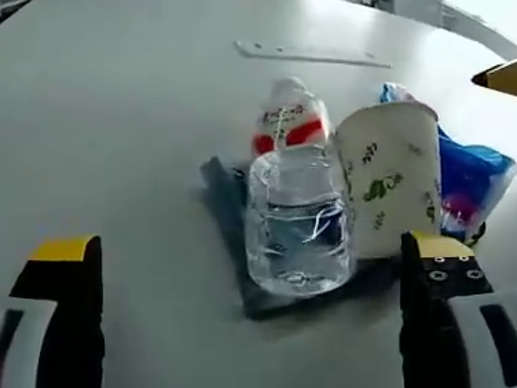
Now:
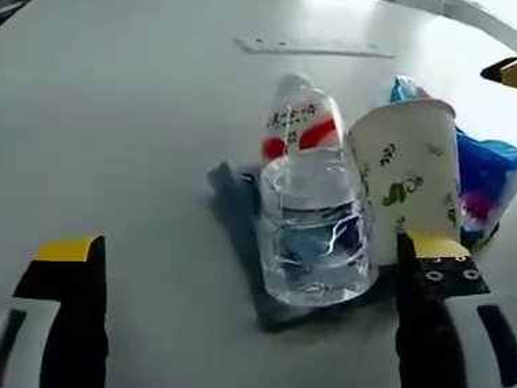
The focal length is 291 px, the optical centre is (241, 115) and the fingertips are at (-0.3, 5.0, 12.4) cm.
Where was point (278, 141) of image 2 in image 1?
[267, 137]
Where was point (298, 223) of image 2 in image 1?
[283, 215]
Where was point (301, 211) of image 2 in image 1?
[289, 207]
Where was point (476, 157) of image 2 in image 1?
[460, 161]
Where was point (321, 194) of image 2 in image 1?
[305, 189]
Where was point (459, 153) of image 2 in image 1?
[442, 155]
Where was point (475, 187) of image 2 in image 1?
[458, 190]
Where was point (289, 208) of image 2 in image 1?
[277, 204]
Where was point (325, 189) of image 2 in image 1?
[309, 183]
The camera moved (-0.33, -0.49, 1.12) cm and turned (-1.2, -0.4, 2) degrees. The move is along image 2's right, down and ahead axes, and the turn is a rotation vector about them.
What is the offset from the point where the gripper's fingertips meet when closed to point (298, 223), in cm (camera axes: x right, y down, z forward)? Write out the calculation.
Same point in image 1: (283, 215)
Lens distortion: too large to triangulate
Estimated depth ≈ 12.9 cm
Right of the camera ≈ 2.7 cm
Down from the camera ≈ 5.1 cm
From the fingertips = (right, down, depth) - fingertips = (2.7, 5.1, 12.9) - (-0.3, 5.0, 12.4) = (3.0, 0.1, 0.5) cm
Would the fingertips close on that exact spot? maybe
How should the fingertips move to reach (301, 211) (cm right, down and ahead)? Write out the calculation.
Same point in image 1: (289, 207)
Lens distortion: too large to triangulate
Estimated depth ≈ 13.3 cm
Right of the camera ≈ 2.9 cm
Down from the camera ≈ 4.6 cm
From the fingertips = (right, down, depth) - fingertips = (2.9, 4.6, 13.3) - (-0.3, 5.0, 12.4) = (3.2, -0.4, 0.9) cm
Would the fingertips close on that exact spot? maybe
